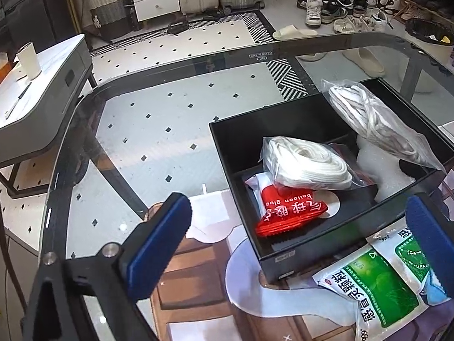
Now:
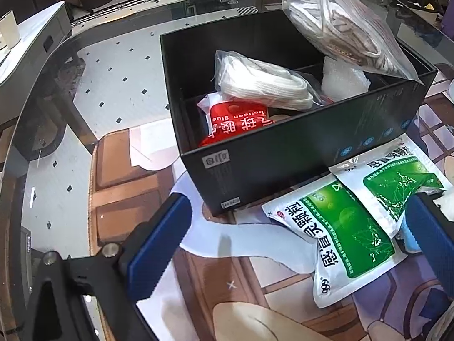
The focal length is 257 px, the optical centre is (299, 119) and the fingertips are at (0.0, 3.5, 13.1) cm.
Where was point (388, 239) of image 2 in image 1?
[414, 296]
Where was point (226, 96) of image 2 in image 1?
[278, 183]
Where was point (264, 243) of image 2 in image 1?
[314, 304]
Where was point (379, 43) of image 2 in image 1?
[414, 145]
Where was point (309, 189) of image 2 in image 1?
[350, 259]
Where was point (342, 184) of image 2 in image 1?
[377, 252]
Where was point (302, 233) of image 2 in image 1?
[346, 296]
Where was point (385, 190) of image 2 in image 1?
[413, 257]
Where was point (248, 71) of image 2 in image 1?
[294, 158]
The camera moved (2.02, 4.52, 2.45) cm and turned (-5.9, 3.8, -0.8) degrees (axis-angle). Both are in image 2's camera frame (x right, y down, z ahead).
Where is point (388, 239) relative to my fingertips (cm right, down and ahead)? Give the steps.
Same point in image 1: (414, 296)
Lens distortion: too large to triangulate
Depth: about 14.5 cm
Right of the camera: about 5.7 cm
Down from the camera: about 7.7 cm
Offset = (right, down, depth) - fingertips = (5.7, 7.7, 14.5) - (0.0, 3.5, 13.1) = (5.7, 4.2, 1.4) cm
Would the fingertips close on that exact spot? no
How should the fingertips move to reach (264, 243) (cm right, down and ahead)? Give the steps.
Same point in image 1: (314, 304)
Lens distortion: too large to triangulate
Depth: about 14.7 cm
Right of the camera: about -2.2 cm
Down from the camera: about 7.8 cm
Offset = (right, down, depth) - fingertips = (-2.2, 7.8, 14.7) - (0.0, 3.5, 13.1) = (-2.2, 4.3, 1.6) cm
Would the fingertips close on that exact spot? no
